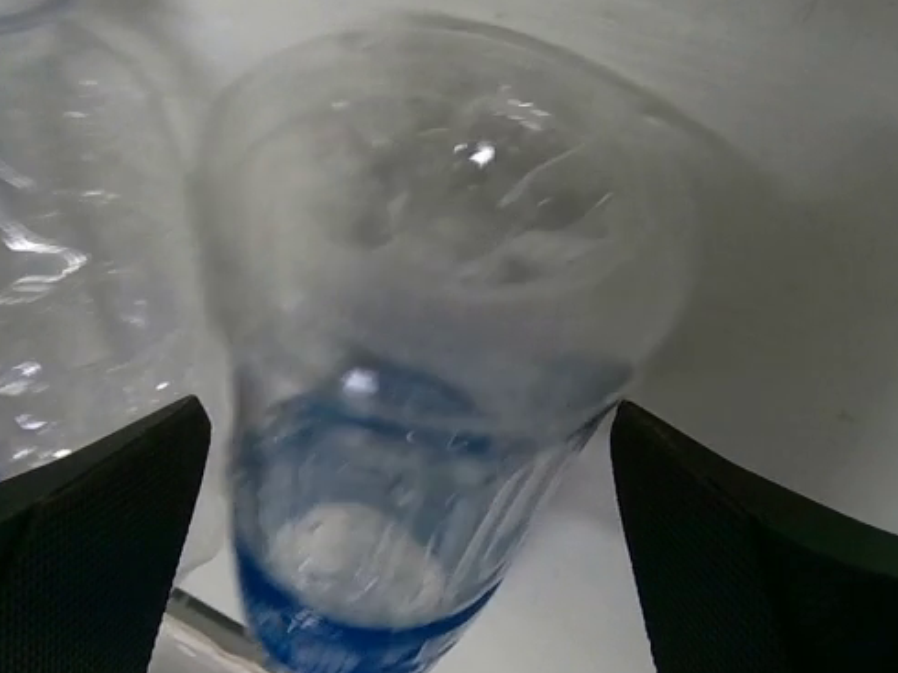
Q1. How far apart are the jaw tips and the bottle @ (444, 208) (cm)? A rough figure will do.
A1. 4

